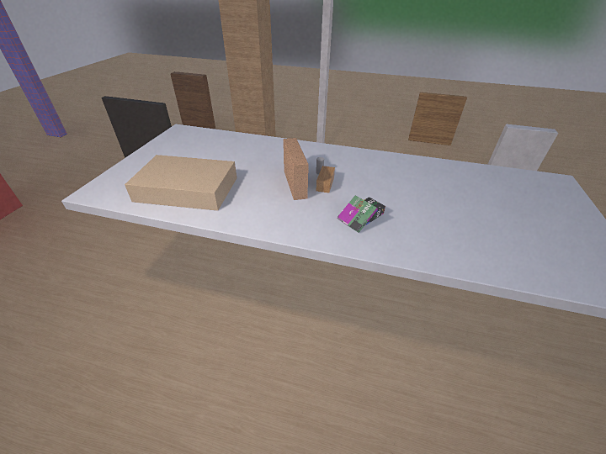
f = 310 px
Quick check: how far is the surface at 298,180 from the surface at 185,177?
29 centimeters
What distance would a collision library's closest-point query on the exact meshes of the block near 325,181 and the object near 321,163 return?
1 centimeter
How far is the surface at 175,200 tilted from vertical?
0°
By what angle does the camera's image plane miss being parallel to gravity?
40°
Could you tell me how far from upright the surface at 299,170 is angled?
0°
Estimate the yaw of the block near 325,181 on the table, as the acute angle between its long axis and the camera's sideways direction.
76°
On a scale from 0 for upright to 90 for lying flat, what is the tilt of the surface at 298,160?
89°
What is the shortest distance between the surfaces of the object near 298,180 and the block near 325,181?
3 centimeters
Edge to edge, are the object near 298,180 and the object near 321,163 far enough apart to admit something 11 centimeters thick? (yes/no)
No
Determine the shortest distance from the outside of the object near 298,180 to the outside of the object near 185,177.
14 centimeters
